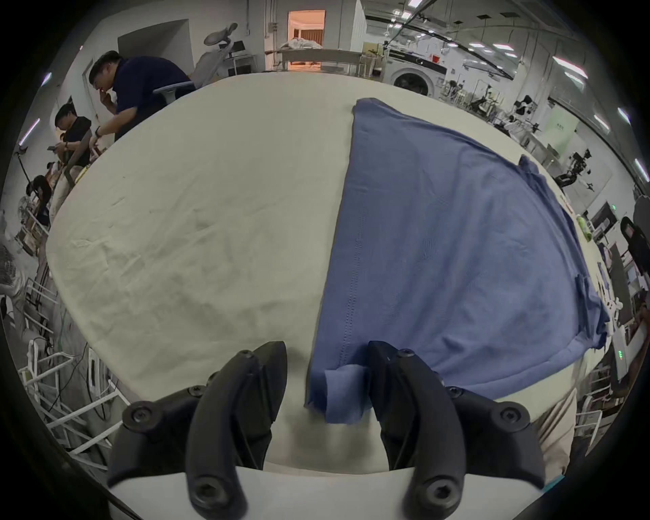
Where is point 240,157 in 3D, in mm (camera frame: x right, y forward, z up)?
(-96, 185, 117)

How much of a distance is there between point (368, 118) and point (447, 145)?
6.07 inches

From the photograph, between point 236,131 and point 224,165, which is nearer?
point 224,165

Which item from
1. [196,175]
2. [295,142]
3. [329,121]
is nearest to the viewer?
[196,175]

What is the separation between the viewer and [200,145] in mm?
204

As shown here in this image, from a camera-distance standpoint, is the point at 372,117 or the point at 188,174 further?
the point at 372,117

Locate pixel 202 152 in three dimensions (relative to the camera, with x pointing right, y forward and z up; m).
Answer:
(-0.162, 0.194, 0.144)

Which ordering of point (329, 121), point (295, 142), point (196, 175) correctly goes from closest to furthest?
1. point (196, 175)
2. point (295, 142)
3. point (329, 121)

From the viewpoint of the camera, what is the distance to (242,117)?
252 millimetres

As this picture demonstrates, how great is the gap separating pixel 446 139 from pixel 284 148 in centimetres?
31.1

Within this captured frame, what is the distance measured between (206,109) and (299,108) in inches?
9.19

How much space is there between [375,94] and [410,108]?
0.094 m

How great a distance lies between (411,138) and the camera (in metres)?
0.252

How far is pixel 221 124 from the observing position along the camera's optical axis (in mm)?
240

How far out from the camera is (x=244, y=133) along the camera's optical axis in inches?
8.64

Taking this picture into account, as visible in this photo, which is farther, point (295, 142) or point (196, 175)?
point (295, 142)

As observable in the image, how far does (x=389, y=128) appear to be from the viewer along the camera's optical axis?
26.1 centimetres

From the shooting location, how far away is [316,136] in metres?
0.219

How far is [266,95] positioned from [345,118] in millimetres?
221

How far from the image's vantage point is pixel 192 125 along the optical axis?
0.249 meters

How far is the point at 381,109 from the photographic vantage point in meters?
0.295

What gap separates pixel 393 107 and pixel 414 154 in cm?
24.0

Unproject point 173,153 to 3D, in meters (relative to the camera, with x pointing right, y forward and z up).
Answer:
(-0.225, 0.196, 0.159)
